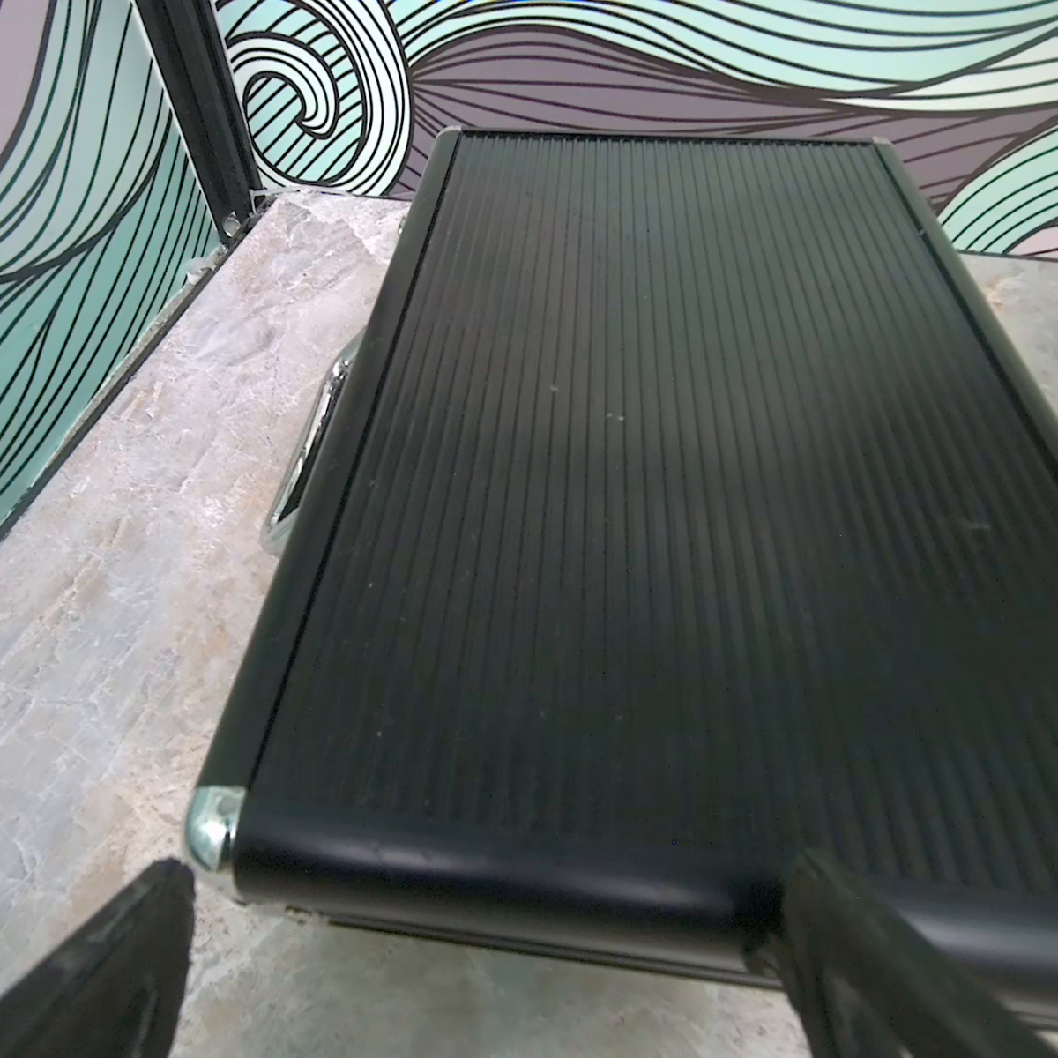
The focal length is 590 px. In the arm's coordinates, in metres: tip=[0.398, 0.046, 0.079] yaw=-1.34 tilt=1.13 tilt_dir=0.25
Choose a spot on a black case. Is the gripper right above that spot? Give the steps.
Black case: at (658, 503)
Going straight down, the gripper lands at: (488, 886)
Gap right in the picture: about 0.042 m
Gap up in the picture: about 0.079 m
Picture right, in the arm's axes = (cos(yaw), sin(yaw)) = (cos(-1.34), sin(-1.34)) = (0.229, -0.973)
Picture up, in the arm's axes = (-sin(yaw), cos(yaw)) = (0.973, 0.229)
Move = gap right * picture right + gap up * picture up = 0.042 * (0.229, -0.973) + 0.079 * (0.973, 0.229) = (0.086, -0.023) m
New position = tip + move = (0.398, 0.046) + (0.086, -0.023) = (0.484, 0.023) m
Length of the move = sqrt(0.086^2 + (-0.023)^2) = 0.089 m
Lined up (within 0.02 m)? 0.089 >= 0.02, so no
